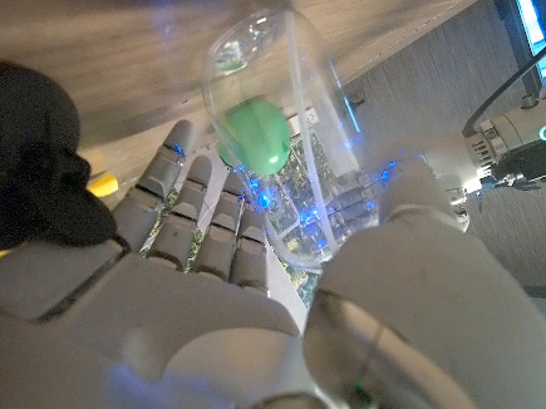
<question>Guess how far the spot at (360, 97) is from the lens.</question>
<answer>The estimated depth of the spot at (360, 97) from the camera is 1962 mm.</answer>
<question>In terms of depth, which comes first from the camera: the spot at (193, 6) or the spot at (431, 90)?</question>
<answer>Comparing the spot at (193, 6) with the spot at (431, 90), the nearer to the camera is the spot at (193, 6).</answer>
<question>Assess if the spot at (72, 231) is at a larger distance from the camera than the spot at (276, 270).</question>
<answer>nope</answer>
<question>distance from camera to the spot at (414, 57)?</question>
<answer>The camera is separated from the spot at (414, 57) by 1684 mm.</answer>
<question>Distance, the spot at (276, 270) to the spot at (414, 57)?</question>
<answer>The vector from the spot at (276, 270) to the spot at (414, 57) has a length of 1529 mm.</answer>
